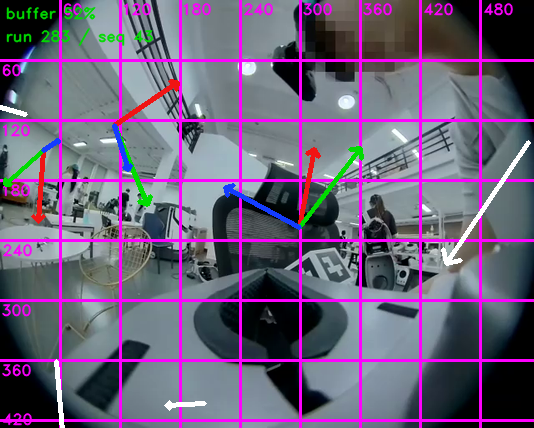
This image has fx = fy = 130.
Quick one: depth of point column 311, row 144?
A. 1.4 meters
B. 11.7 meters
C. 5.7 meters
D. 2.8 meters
C
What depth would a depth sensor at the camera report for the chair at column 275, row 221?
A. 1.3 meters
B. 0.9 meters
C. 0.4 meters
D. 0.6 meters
C
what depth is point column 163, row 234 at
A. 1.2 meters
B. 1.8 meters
B
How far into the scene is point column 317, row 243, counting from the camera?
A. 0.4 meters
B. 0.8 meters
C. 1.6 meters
A
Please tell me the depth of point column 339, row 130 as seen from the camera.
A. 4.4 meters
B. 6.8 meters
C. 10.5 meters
A
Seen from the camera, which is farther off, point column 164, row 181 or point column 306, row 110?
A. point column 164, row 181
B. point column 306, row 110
B
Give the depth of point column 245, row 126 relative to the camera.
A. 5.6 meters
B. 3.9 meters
A
